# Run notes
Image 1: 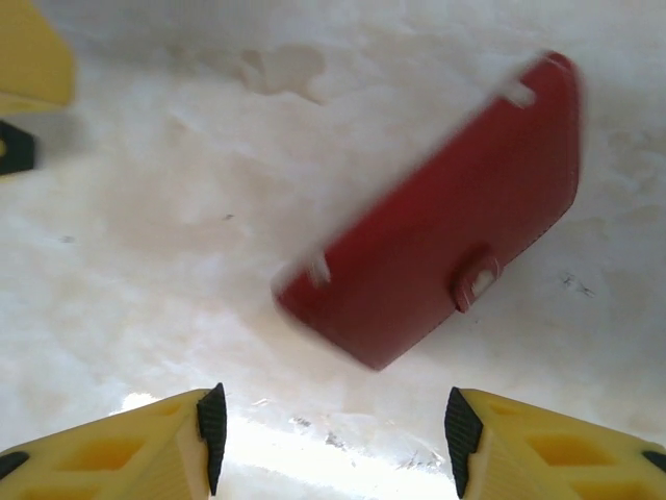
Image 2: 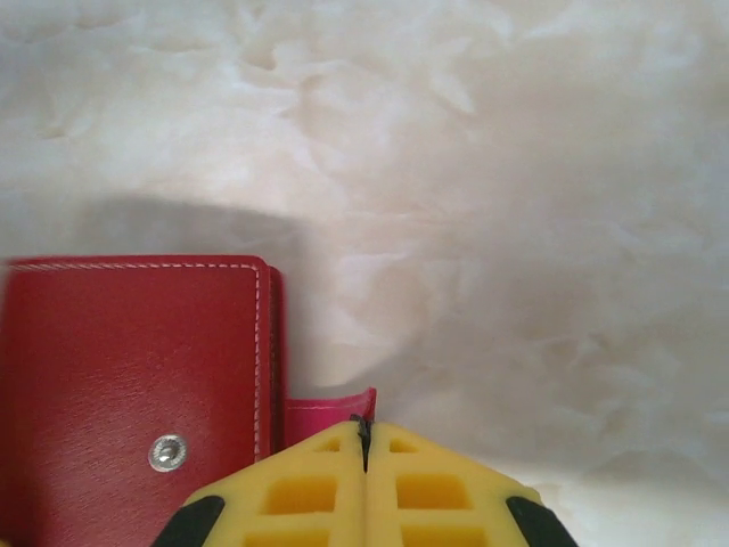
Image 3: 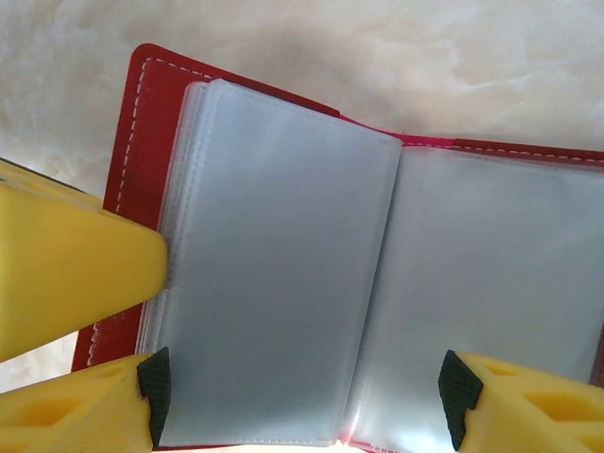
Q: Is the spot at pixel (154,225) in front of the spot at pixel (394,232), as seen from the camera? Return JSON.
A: {"estimate": true}
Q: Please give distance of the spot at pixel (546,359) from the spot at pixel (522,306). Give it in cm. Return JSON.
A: {"estimate_cm": 1.5}
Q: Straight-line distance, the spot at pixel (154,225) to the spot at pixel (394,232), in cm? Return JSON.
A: {"estimate_cm": 7.4}
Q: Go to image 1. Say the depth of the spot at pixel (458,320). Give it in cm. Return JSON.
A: {"estimate_cm": 17.8}
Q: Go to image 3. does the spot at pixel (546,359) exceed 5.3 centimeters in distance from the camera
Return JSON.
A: {"estimate": true}
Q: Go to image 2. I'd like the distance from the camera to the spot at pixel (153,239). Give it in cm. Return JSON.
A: {"estimate_cm": 15.7}
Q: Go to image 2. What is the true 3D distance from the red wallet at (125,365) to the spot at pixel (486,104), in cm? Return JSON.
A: {"estimate_cm": 13.0}
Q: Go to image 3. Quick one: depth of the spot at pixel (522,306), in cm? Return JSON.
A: {"estimate_cm": 10.6}
